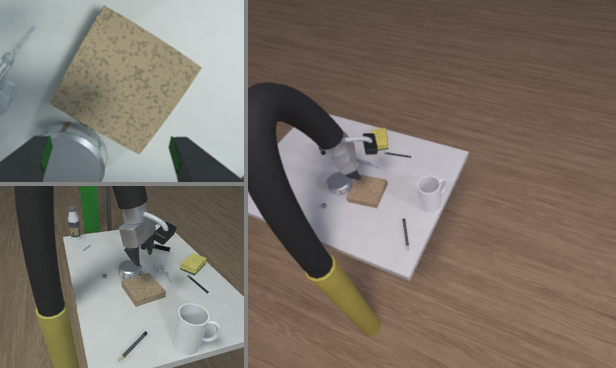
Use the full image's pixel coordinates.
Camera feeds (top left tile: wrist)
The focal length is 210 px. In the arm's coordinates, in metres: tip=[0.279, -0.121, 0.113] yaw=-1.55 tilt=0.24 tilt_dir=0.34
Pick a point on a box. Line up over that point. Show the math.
Box: pixel (123, 81)
Where the gripper would land: (118, 91)
Gap right in the image ≈ 0.004 m
Gap up in the image ≈ 0.009 m
Image right, in the arm's axes = (cos(yaw), sin(yaw)) = (cos(-1.55), sin(-1.55)) = (0.021, -1.000)
Image up, in the arm's axes = (-sin(yaw), cos(yaw)) = (1.000, 0.021)
Move = gap right × image right + gap up × image up = 0.004 × (0.021, -1.000) + 0.009 × (1.000, 0.021) = (0.009, -0.004) m
New position = tip + move = (0.279, -0.121) + (0.009, -0.004) = (0.288, -0.125) m
Length of the move = √(0.009² + (-0.004)²) = 0.010 m
Already lined up (within 0.02 m)? 0.010 < 0.02, so yes
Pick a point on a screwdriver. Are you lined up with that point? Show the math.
Screwdriver: pixel (5, 62)
Where the gripper would land: (118, 91)
Gap right in the image ≈ -0.124 m
Gap up in the image ≈ 0.024 m
Image right, in the arm's axes = (cos(yaw), sin(yaw)) = (cos(-1.55), sin(-1.55)) = (0.021, -1.000)
Image up, in the arm's axes = (-sin(yaw), cos(yaw)) = (1.000, 0.021)
Move = gap right × image right + gap up × image up = -0.124 × (0.021, -1.000) + 0.024 × (1.000, 0.021) = (0.021, 0.125) m
New position = tip + move = (0.279, -0.121) + (0.021, 0.125) = (0.300, 0.004) m
Length of the move = √(0.021² + 0.125²) = 0.127 m
Lined up (within 0.02 m)? 0.127 ≥ 0.02, so no
